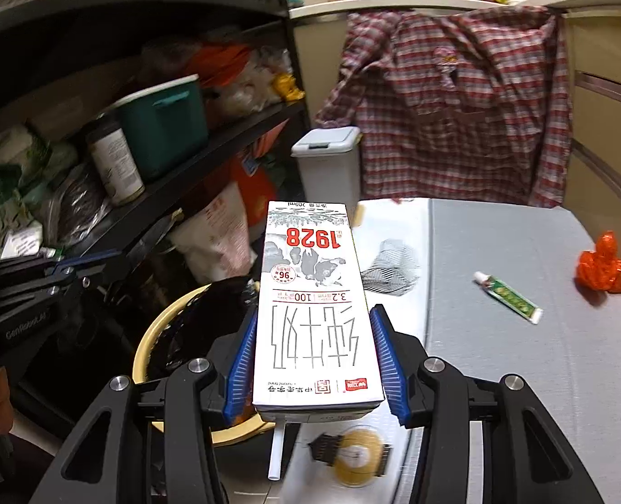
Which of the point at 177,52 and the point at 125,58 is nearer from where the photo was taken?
the point at 177,52

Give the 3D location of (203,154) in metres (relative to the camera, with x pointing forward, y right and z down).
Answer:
(0.502, -0.212, -0.191)

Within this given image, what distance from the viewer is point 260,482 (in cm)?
22.1

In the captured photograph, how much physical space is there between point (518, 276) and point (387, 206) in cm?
27.3

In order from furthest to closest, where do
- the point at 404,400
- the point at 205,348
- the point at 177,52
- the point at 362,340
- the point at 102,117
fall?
1. the point at 177,52
2. the point at 205,348
3. the point at 102,117
4. the point at 362,340
5. the point at 404,400

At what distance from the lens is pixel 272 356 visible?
9.8 cm

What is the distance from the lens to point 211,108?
673 millimetres

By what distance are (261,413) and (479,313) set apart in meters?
0.314

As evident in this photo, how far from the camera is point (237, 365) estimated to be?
0.081 meters

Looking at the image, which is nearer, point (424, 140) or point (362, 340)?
point (362, 340)

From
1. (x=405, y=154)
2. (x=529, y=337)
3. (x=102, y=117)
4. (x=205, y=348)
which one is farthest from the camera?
(x=405, y=154)

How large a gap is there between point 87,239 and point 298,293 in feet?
1.221

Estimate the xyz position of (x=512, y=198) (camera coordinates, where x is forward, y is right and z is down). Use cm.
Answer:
(72.1, 65.1, -17.1)

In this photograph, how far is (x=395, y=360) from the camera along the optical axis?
0.083m

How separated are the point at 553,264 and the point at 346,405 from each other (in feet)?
1.476

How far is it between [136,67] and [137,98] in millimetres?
487

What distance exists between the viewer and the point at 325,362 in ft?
0.321

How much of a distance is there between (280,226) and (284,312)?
54 mm

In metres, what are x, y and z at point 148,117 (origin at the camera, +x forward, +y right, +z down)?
(0.376, -0.276, -0.225)

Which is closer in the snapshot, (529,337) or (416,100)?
(529,337)

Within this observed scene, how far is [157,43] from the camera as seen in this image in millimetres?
471

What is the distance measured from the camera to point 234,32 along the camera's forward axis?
0.773 metres

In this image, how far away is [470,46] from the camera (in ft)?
1.798
